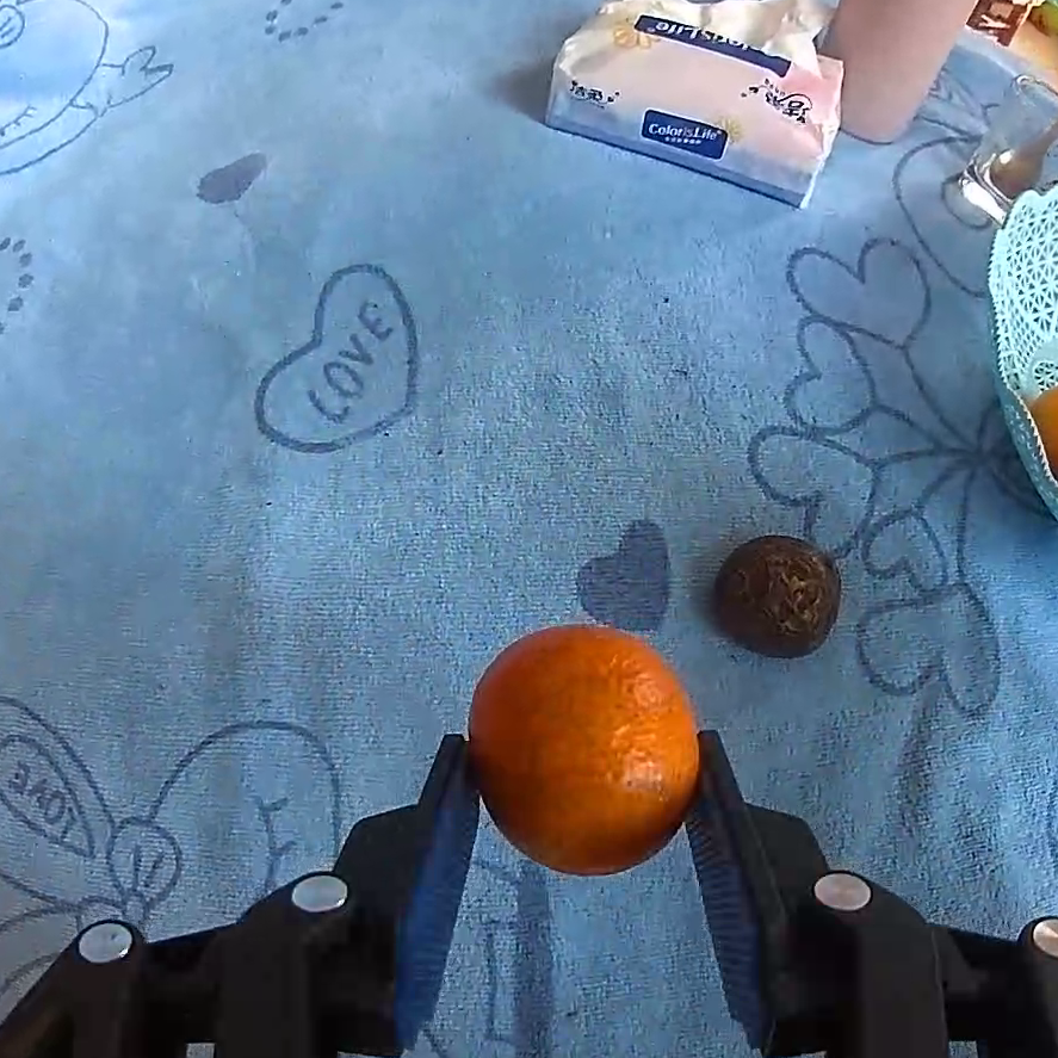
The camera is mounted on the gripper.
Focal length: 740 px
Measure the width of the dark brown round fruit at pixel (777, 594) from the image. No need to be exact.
about 40 mm
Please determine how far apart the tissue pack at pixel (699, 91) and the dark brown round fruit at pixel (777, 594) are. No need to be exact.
about 218 mm
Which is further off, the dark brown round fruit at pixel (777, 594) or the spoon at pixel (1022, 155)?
the spoon
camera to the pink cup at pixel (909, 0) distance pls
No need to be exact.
about 249 mm
